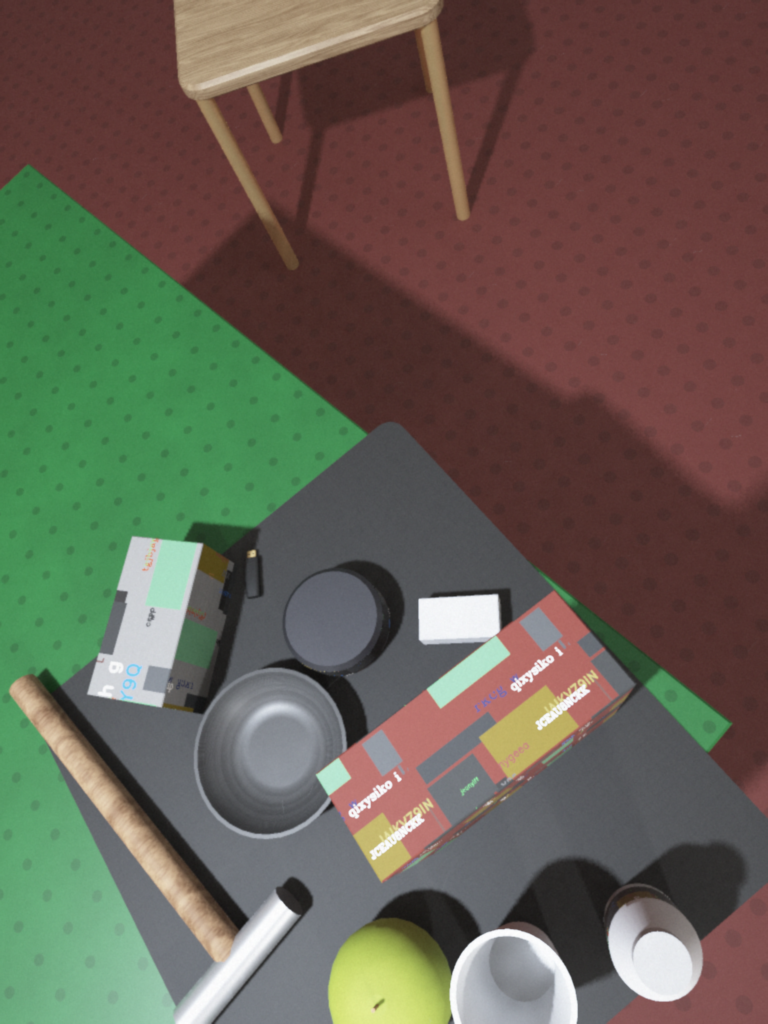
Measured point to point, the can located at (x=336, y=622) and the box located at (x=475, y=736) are 22.4 centimeters apart.
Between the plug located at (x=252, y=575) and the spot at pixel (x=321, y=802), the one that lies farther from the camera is the plug located at (x=252, y=575).
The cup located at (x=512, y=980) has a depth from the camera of 49.8 centimeters.
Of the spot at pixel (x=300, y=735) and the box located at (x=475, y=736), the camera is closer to the box located at (x=475, y=736).
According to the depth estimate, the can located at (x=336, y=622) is 58.2 centimeters from the camera.
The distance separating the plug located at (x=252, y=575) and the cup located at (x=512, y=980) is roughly 36.5 centimeters.
